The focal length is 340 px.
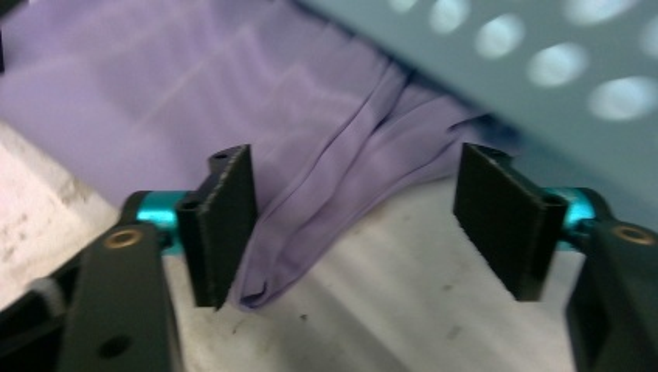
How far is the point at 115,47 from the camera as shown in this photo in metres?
0.154

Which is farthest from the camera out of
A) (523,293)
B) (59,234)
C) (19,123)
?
(19,123)

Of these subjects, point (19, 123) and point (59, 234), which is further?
point (19, 123)

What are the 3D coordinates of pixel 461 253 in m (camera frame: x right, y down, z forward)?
(0.043, 0.022, 0.108)

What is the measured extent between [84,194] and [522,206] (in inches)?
5.96

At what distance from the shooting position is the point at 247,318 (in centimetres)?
10.4

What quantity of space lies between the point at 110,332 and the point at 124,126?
0.102 metres

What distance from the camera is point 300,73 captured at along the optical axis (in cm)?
11.7

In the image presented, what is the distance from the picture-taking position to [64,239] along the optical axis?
124 millimetres

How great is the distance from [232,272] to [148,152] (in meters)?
0.064

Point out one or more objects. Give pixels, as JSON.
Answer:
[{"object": "perforated light-blue plastic basket", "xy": [543, 62]}]

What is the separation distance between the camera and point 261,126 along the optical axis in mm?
110

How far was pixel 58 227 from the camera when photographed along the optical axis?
0.127 m

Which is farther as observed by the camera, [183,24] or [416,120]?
[183,24]

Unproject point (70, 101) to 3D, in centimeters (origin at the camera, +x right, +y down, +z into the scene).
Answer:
(-10.8, -3.5, 14.0)

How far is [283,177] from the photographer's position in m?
0.099

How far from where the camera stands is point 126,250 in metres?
0.061

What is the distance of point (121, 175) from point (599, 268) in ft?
0.435
